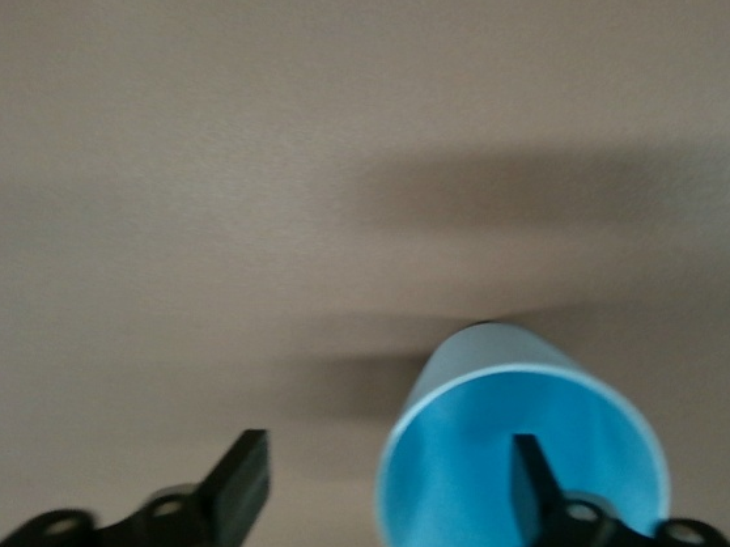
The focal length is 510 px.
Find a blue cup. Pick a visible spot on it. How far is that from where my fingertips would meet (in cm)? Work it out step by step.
Where the fingertips would meet: pixel (389, 464), depth ≈ 16.4 cm
Blue cup: pixel (493, 384), depth ≈ 21.3 cm
Forward = object depth − fingertip depth = 21.3 − 16.4 = 4.9 cm
Right of the fingertips ≈ 4.1 cm
Down from the fingertips ≈ -1.5 cm
Distance = √(forward² + right² + down²) = √(4.9² + 4.1² + (-1.5)²) = 6.6 cm
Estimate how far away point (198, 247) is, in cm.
21.1
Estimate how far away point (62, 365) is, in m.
0.221
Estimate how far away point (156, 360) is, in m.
0.219
